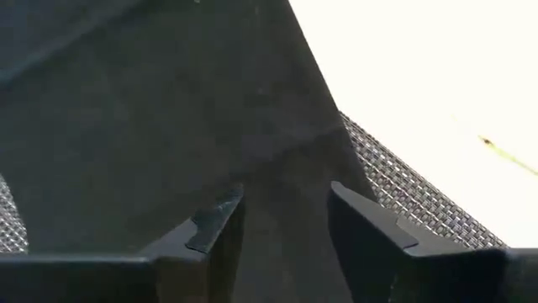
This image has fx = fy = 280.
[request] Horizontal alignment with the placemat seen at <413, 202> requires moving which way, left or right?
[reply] right
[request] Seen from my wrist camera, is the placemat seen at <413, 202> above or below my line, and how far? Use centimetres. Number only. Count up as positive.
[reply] -2.6
